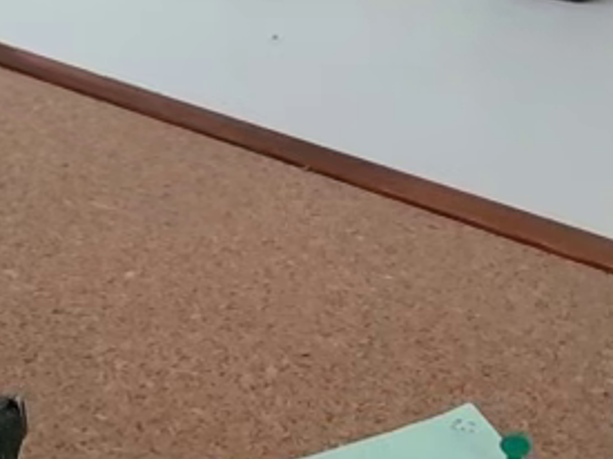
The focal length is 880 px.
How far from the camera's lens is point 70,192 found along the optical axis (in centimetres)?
30.4

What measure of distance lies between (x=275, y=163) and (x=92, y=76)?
0.112 m

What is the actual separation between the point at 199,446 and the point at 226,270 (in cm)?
7.7

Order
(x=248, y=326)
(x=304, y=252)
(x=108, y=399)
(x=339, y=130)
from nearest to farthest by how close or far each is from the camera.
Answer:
1. (x=108, y=399)
2. (x=248, y=326)
3. (x=304, y=252)
4. (x=339, y=130)

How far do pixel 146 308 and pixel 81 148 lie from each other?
11.2 cm

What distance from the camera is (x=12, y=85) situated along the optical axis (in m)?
0.388

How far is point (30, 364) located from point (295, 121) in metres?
0.210

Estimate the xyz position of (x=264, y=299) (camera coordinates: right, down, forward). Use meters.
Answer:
(-0.013, 0.021, 0.255)

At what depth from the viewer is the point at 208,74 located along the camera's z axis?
445 mm

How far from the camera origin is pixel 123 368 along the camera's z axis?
0.727ft

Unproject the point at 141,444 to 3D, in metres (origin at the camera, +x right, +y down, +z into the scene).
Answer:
(-0.038, 0.050, 0.198)

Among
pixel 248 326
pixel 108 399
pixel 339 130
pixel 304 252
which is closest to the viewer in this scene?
pixel 108 399

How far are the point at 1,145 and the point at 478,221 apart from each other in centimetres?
17.9

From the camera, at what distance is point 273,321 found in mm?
245

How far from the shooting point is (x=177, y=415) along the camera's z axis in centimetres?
20.8

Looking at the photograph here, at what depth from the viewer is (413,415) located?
8.51 inches

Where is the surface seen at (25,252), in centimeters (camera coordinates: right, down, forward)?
(-8.7, 0.7, 26.7)

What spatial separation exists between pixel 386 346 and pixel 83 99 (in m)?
0.203

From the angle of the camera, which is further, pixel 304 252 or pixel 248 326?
pixel 304 252

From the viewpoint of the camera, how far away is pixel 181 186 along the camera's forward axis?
315mm

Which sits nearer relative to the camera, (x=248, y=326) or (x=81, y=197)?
(x=248, y=326)

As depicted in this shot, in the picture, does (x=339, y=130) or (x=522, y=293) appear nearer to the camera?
(x=522, y=293)

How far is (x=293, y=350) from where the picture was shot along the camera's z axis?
0.234 meters
